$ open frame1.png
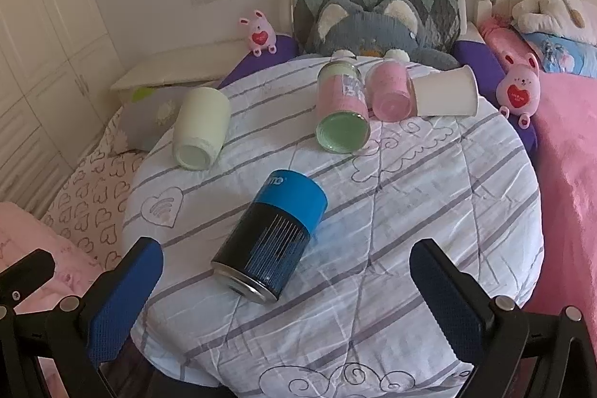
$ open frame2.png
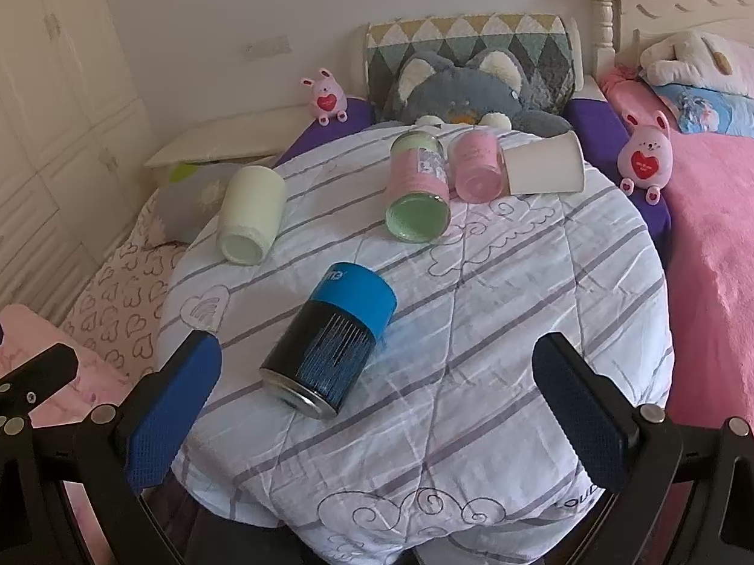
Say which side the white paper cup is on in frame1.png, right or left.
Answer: Right.
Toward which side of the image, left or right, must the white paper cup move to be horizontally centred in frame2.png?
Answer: Right.
